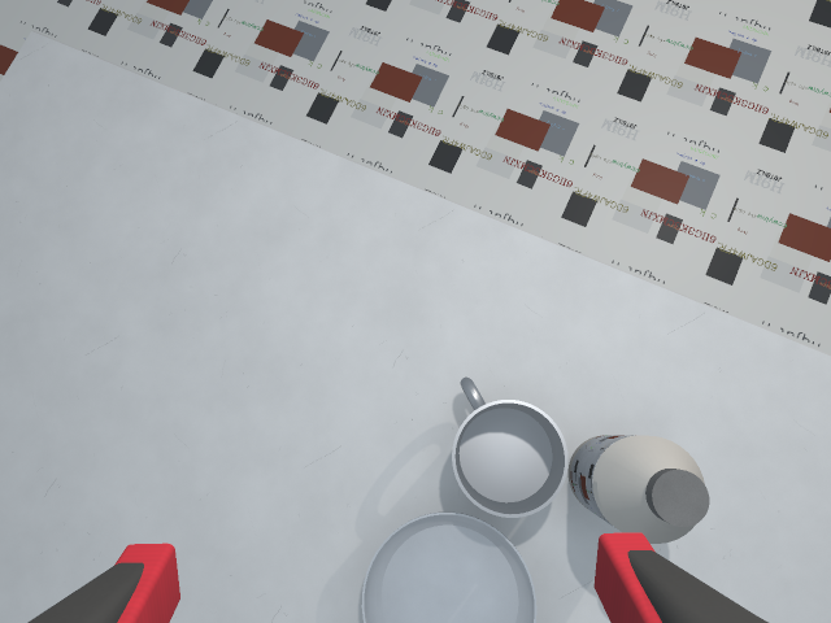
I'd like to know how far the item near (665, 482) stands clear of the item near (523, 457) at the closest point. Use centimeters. 1.2
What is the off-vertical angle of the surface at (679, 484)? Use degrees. 90
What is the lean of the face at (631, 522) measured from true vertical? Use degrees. 28
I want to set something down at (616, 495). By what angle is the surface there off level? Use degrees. 62
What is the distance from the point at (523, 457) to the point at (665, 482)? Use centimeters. 18.9
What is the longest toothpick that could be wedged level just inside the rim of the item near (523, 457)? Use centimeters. 8.0
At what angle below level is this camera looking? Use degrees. 77
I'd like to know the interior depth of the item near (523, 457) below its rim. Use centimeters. 6.7
